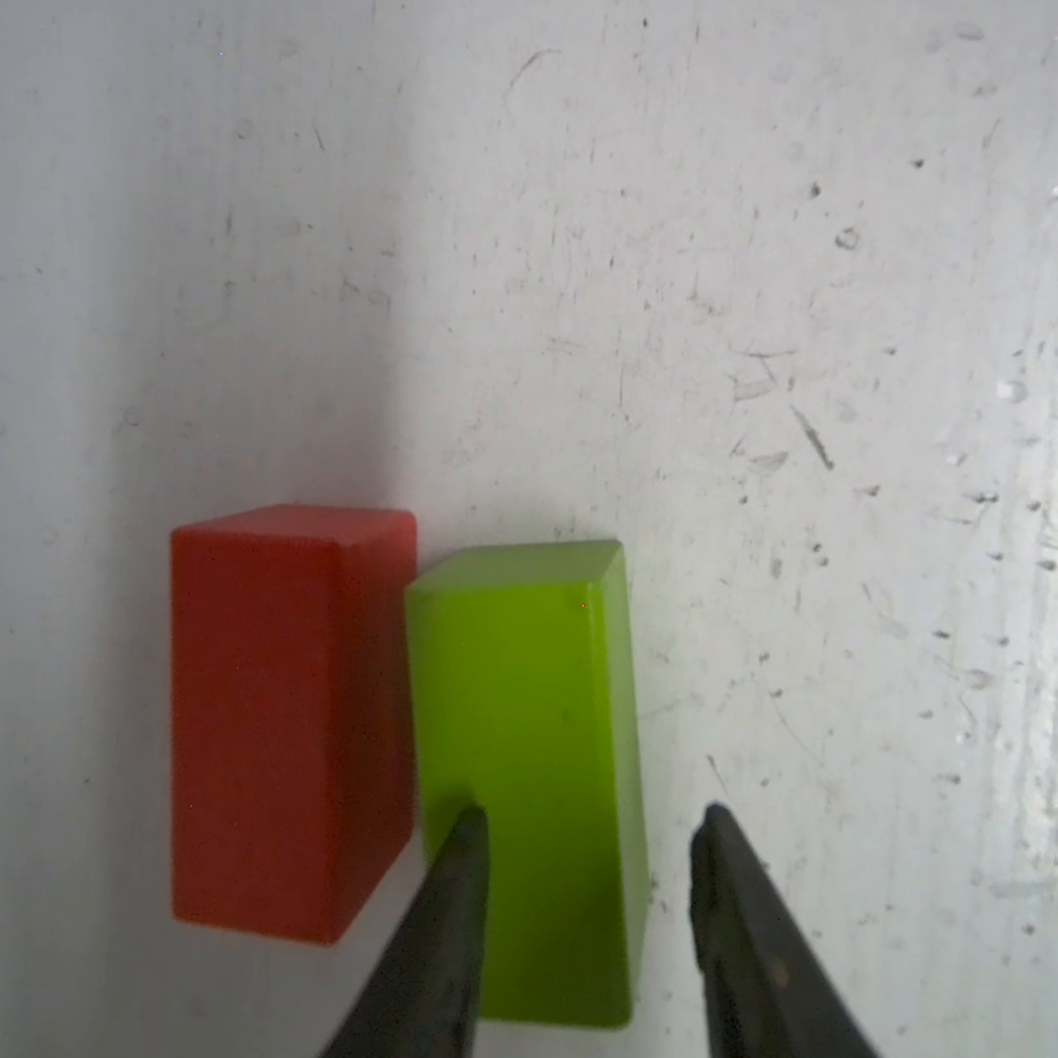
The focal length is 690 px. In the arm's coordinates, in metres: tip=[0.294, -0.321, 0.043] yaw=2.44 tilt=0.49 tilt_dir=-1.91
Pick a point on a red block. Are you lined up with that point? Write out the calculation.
Red block: pixel (287, 717)
Spot straight below the gripper: (592, 830)
Gap right in the image: about -0.047 m
Gap up in the image: about 0.012 m
Image right, in the arm's axes = (cos(yaw), sin(yaw)) = (cos(2.44), sin(2.44)) = (-0.764, 0.645)
Image up, in the arm's axes = (-sin(yaw), cos(yaw)) = (-0.645, -0.764)
Move = gap right * image right + gap up * image up = -0.047 * (-0.764, 0.645) + 0.012 * (-0.645, -0.764) = (0.028, -0.039) m
New position = tip + move = (0.294, -0.321) + (0.028, -0.039) = (0.322, -0.360) m
Length of the move = sqrt(0.028^2 + (-0.039)^2) = 0.048 m
Lined up (within 0.02 m)? 0.048 >= 0.02, so no
